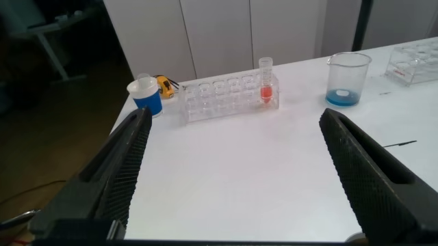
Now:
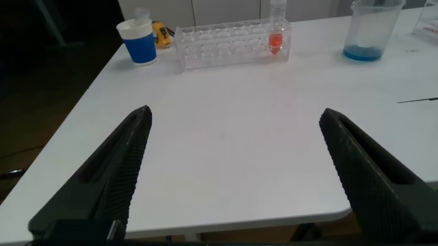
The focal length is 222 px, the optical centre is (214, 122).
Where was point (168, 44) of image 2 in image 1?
[172, 94]
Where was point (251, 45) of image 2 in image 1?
[245, 98]
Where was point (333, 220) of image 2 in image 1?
out of view
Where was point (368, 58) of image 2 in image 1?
[347, 103]
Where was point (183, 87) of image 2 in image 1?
[188, 141]
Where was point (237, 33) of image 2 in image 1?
[232, 89]
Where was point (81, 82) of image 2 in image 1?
[85, 115]
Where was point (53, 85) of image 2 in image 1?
[58, 120]
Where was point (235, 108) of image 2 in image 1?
[235, 161]
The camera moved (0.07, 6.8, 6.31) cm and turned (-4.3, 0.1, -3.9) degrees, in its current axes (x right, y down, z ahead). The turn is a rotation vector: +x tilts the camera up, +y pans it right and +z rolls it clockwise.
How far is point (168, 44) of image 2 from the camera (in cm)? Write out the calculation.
Match in image 1: (172, 94)
Lens distortion: small
Without the rotation = (172, 94) rotated by (4.3, -0.1, 3.9) degrees = (174, 74)
Disparity in y = 74 - 44 = 30 px
Pixels from centre = 74 - 122 = -48 px
Depth = (focal length · move down - pixels from centre · move ahead) / disparity = (222 · 6.8 - (-48) · 6.31) / 30 = (1509.6 - (-302.88)) / 30 = 1812.48 / 30 = 60.4 cm
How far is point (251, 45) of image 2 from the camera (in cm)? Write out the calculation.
Match in image 1: (245, 98)
Lens distortion: small
Without the rotation = (245, 98) rotated by (4.3, -0.1, 3.9) degrees = (247, 83)
Disparity in y = 83 - 45 = 38 px
Pixels from centre = 83 - 122 = -39 px
Depth = (focal length · move down - pixels from centre · move ahead) / disparity = (222 · 6.8 - (-39) · 6.31) / 38 = (1509.6 - (-246.09)) / 38 = 1755.69 / 38 = 46.2 cm
